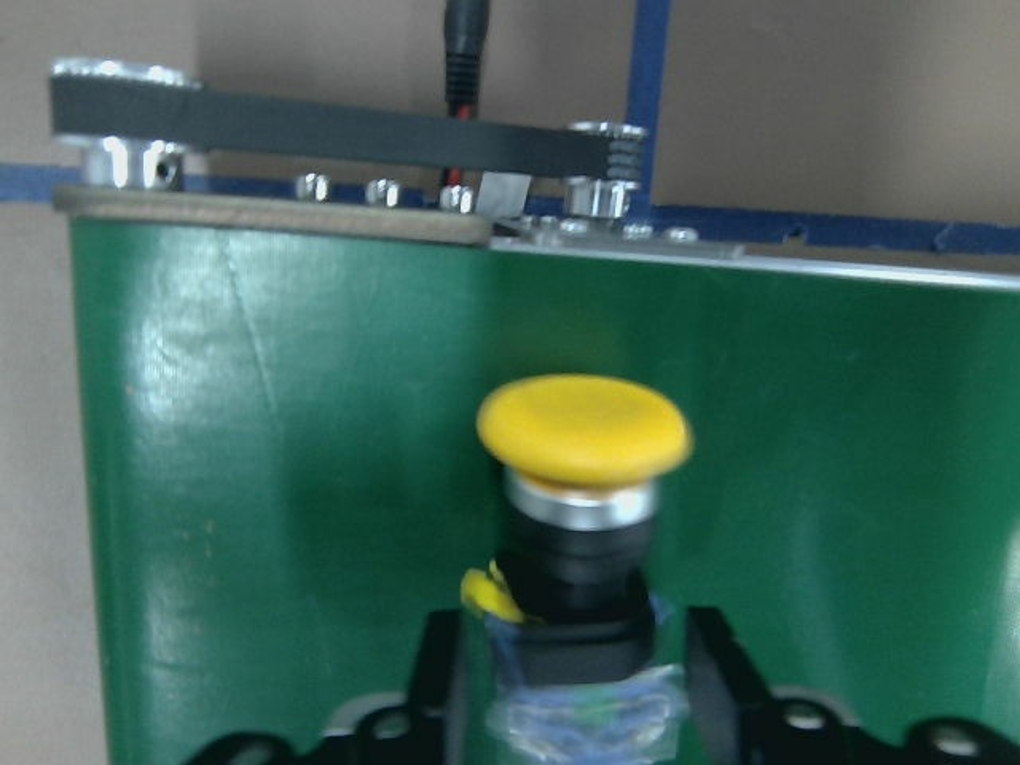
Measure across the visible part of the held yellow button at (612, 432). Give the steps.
Actual span ≈ 4.0 cm
Opposite edges: (478, 432), (690, 432)
Apparent span = 690 - 478 = 212 px
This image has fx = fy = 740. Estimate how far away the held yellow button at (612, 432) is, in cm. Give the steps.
Depth = focal length * actual span / apparent span = 740 * 4.0 / 212 = 14.0 cm
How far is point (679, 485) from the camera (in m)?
0.166
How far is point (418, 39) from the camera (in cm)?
19.8
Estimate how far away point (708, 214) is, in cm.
22.4
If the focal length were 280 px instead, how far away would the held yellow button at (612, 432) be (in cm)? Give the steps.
Depth = focal length * actual span / apparent span = 280 * 4.0 / 212 = 5.3 cm
